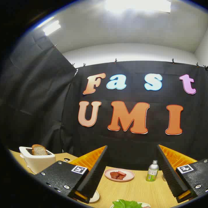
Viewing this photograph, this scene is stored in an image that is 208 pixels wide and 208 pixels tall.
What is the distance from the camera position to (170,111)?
2.295 feet

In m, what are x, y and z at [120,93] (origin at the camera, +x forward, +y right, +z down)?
(1.004, 0.178, -0.127)

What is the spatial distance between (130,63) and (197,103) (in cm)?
103.4

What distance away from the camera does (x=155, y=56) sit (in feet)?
4.866

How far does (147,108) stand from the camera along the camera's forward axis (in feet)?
2.636

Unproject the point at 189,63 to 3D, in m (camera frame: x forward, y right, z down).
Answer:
(1.195, 1.661, -1.060)

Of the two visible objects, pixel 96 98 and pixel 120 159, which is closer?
pixel 120 159

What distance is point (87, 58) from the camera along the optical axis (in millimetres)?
1977

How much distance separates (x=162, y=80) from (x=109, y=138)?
912 mm

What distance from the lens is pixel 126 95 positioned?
0.963 m

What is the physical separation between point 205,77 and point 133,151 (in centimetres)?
135.5

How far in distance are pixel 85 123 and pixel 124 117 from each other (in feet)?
1.539

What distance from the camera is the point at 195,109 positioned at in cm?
58.7

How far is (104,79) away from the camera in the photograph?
4.009ft

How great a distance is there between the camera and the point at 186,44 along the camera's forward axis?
1252 mm

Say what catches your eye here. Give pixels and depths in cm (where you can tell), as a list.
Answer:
- white toaster [38,161]
- small bottle [152,171]: 34.5 cm
